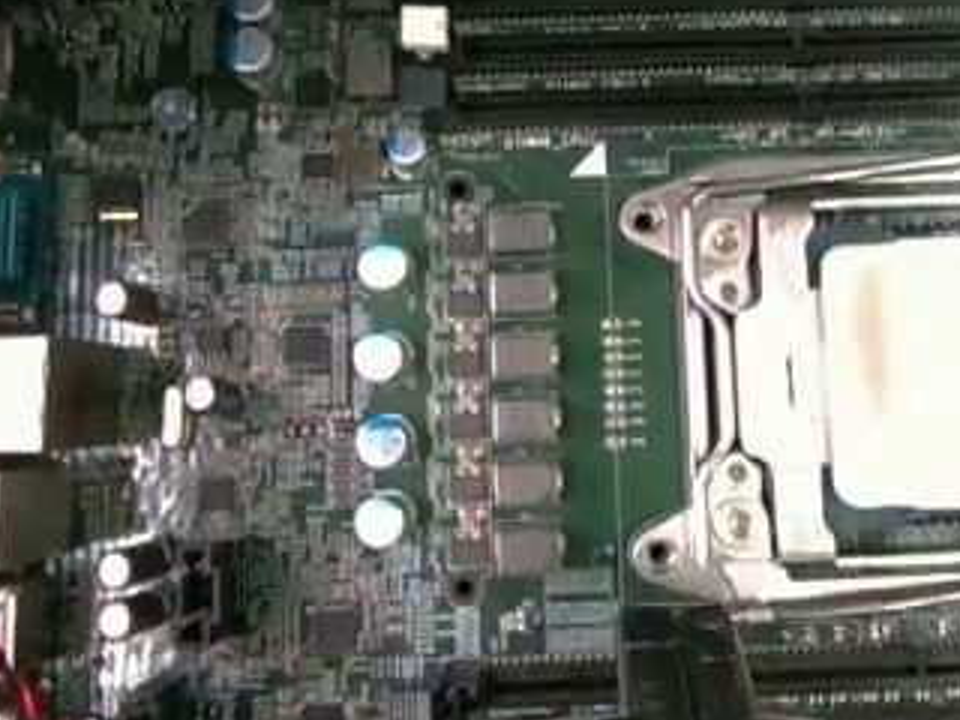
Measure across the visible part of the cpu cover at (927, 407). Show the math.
Real span ≈ 7.3 cm
Opposite edges: (908, 159), (942, 599)
Span in pixels = √((942 - 908)² + (599 - 159)²) = 441 px
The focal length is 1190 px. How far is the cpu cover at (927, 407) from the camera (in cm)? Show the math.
Depth = focal length × real span / span in pixels = 1190 × 7.3 / 441 = 19.7 cm
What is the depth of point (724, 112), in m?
0.208
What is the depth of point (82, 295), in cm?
20.1
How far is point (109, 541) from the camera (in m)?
0.194
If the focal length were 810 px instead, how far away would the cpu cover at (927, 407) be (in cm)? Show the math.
Depth = focal length × real span / span in pixels = 810 × 7.3 / 441 = 13.4 cm
